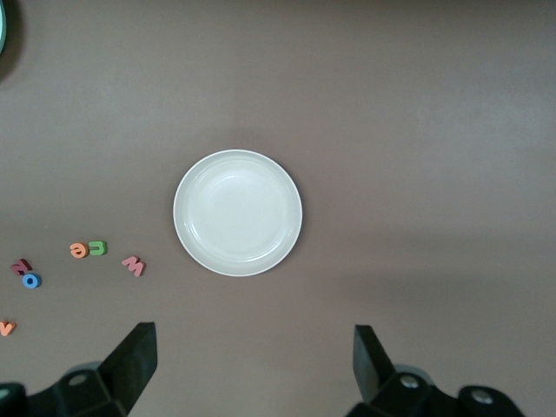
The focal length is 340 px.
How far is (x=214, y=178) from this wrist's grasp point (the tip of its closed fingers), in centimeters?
38.8

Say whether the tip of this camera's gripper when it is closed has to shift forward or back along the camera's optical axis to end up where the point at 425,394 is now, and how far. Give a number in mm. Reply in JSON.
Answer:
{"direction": "back", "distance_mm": 65}

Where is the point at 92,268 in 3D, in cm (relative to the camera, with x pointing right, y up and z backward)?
(-31.6, -9.9, -56.2)

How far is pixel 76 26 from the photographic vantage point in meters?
0.50

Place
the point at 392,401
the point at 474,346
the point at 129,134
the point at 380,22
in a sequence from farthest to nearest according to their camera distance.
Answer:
the point at 474,346 → the point at 129,134 → the point at 380,22 → the point at 392,401

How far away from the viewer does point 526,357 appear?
565 millimetres

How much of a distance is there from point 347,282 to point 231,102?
34.3cm

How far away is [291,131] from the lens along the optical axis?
0.52 meters

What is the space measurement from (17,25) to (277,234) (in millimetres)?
508

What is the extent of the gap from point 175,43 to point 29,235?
39.6cm

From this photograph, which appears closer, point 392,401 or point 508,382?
point 392,401

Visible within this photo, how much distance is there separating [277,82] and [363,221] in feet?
0.84

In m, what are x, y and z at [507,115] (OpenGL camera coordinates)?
(0.347, 0.143, -0.508)

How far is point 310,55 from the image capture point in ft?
1.64

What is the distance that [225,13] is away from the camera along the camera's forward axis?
0.49 m

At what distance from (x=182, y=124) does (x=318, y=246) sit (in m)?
0.29

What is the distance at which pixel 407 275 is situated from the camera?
1.804ft

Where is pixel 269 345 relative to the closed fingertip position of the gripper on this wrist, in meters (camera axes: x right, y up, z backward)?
(-0.007, -0.173, -0.412)

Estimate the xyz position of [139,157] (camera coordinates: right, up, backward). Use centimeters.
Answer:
(-22.3, 8.3, -53.1)

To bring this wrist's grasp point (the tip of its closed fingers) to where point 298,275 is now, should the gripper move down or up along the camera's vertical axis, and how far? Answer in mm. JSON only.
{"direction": "down", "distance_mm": 49}

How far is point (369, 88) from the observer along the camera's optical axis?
0.51m

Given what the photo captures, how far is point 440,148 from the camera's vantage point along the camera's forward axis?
0.52 m

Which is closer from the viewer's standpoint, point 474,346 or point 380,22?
point 380,22

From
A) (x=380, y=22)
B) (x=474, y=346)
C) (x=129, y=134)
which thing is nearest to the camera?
(x=380, y=22)

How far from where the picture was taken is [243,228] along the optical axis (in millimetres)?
538

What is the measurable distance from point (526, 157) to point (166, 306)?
2.063 ft

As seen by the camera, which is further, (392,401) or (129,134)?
(129,134)
